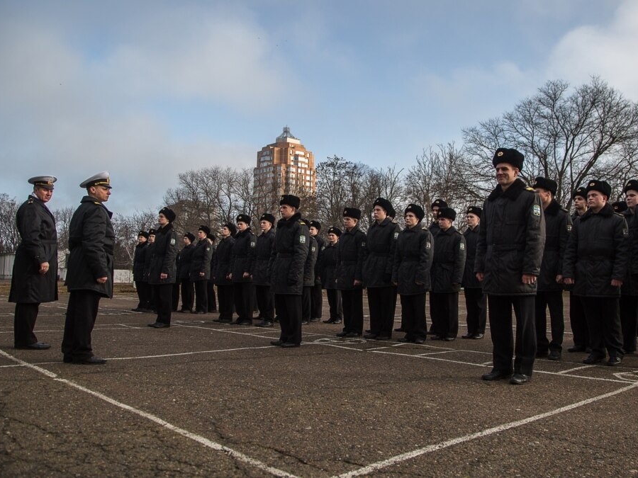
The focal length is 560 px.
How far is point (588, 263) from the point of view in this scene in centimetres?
736

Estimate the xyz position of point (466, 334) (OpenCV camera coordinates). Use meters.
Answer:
(2.86, 1.85, 10.61)

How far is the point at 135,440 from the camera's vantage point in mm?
3723

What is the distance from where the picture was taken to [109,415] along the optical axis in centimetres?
432

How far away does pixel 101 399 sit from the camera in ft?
15.9

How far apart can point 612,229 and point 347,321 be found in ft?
16.4

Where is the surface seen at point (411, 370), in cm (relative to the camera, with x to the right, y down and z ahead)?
(107, 152, 641)

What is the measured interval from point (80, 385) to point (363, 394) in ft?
8.65

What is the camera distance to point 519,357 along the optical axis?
5809 millimetres

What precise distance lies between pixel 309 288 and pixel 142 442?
9.42m

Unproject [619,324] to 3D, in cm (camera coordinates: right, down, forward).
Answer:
(405, 116, 726)

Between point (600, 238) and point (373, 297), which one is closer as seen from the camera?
point (600, 238)

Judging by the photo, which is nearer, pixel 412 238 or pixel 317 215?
pixel 412 238

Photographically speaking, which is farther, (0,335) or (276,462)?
(0,335)

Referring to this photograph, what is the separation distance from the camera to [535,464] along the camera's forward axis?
3.25 meters

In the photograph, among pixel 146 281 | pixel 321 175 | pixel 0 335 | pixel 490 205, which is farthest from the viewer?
pixel 321 175

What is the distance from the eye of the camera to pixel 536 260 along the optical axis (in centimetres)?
578

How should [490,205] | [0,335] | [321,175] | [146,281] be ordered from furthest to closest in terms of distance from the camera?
1. [321,175]
2. [146,281]
3. [0,335]
4. [490,205]

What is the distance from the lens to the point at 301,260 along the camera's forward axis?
28.0ft

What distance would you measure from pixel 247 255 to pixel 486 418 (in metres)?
9.57

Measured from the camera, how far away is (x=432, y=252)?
9443 millimetres

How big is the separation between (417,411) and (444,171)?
41028 mm

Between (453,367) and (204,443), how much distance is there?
386 centimetres
